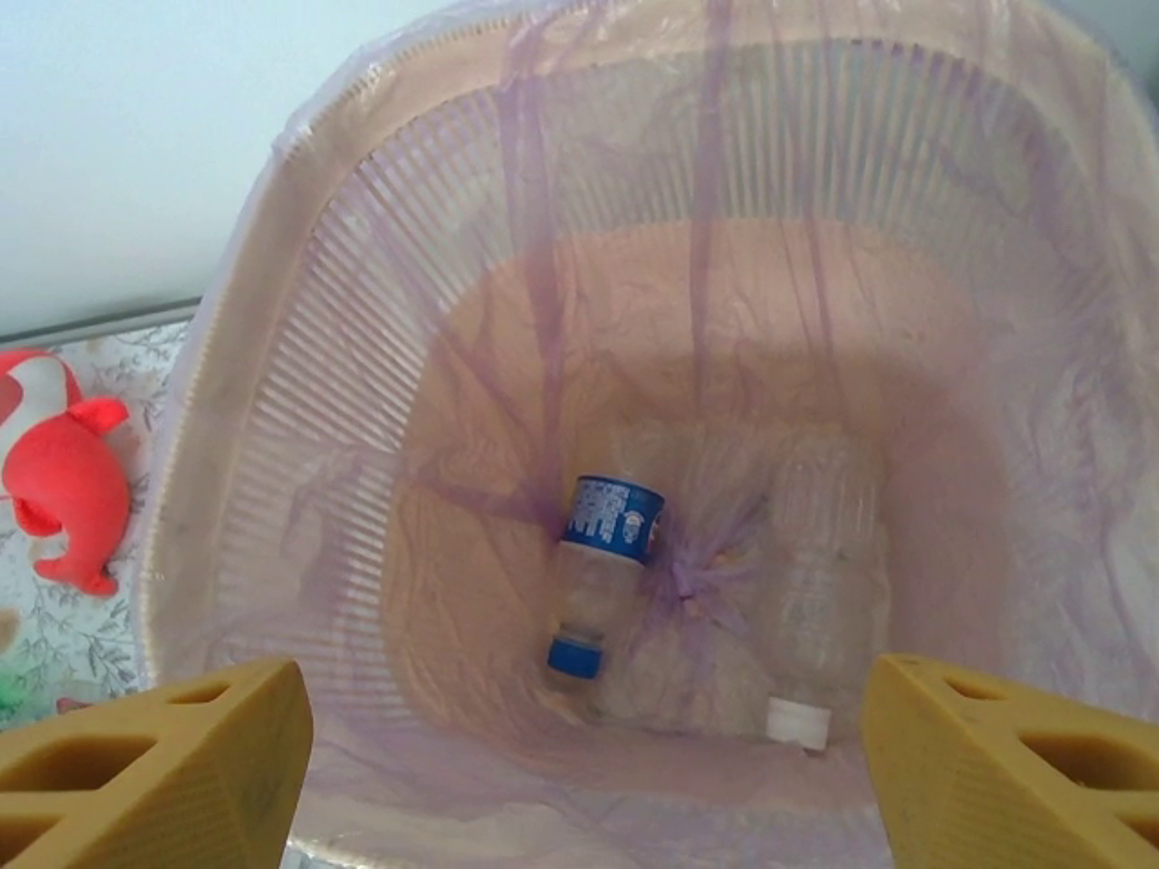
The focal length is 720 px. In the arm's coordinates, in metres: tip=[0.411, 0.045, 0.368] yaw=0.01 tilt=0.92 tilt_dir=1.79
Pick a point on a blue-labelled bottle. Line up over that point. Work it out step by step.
Blue-labelled bottle: pixel (609, 562)
Spot straight below the gripper: (746, 743)
Offset right in the image ≈ -0.065 m
Offset up in the image ≈ 0.096 m
Image right, in the arm's axes = (cos(yaw), sin(yaw)) = (cos(0.01), sin(0.01)) = (1.000, 0.010)
Image up, in the arm's axes = (-sin(yaw), cos(yaw)) = (-0.010, 1.000)
Move = offset right × image right + offset up × image up = -0.065 × (1.000, 0.010) + 0.096 × (-0.010, 1.000) = (-0.066, 0.095) m
Target = tip + move = (0.411, 0.045) + (-0.066, 0.095) = (0.345, 0.140) m
Length of the move = √((-0.066)² + 0.095²) = 0.116 m
Lined up before the move (within 0.02 m)? 0.116 ≥ 0.02, so no
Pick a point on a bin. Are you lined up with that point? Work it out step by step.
Bin: pixel (363, 362)
Spot straight below the gripper: (746, 743)
Offset right in the image ≈ -0.116 m
Offset up in the image ≈ 0.130 m
Image right, in the arm's axes = (cos(yaw), sin(yaw)) = (cos(0.01), sin(0.01)) = (1.000, 0.010)
Image up, in the arm's axes = (-sin(yaw), cos(yaw)) = (-0.010, 1.000)
Move = offset right × image right + offset up × image up = -0.116 × (1.000, 0.010) + 0.130 × (-0.010, 1.000) = (-0.117, 0.129) m
Target = tip + move = (0.411, 0.045) + (-0.117, 0.129) = (0.294, 0.174) m
Length of the move = √((-0.117)² + 0.129²) = 0.174 m
Lined up (within 0.02 m)? 0.174 ≥ 0.02, so no
